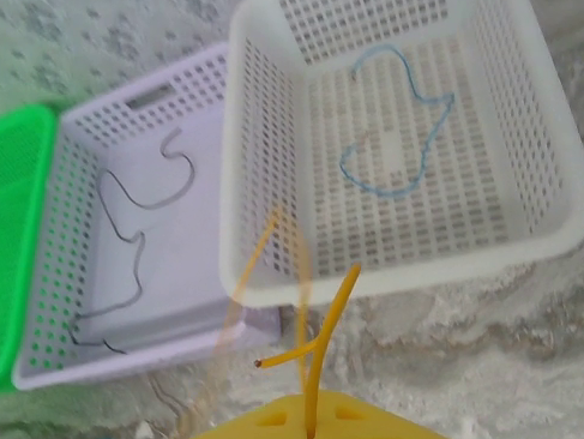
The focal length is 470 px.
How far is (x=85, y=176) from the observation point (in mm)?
605

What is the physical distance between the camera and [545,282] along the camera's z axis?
362 millimetres

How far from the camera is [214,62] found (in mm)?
541

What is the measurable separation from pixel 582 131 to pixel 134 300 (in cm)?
47.6

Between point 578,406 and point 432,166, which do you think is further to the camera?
point 432,166

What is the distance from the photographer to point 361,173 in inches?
18.52

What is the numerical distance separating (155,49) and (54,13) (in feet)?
0.37

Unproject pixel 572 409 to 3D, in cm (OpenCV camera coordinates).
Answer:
(19.9, 13.5, 31.8)

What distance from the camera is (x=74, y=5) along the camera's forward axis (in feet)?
1.76

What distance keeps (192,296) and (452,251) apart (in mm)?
267

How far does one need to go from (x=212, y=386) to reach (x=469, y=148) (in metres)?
0.33

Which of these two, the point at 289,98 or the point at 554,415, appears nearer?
the point at 554,415

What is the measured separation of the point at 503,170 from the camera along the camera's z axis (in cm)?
40.6

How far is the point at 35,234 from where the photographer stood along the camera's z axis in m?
0.50

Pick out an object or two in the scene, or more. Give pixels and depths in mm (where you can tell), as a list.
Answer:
- thin yellow cable (321, 332)
- white basket (567, 209): 284 mm

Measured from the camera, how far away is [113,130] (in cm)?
61.5

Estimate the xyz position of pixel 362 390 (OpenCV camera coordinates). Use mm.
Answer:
(59, 143, 383)

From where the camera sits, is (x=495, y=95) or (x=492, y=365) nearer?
(x=492, y=365)
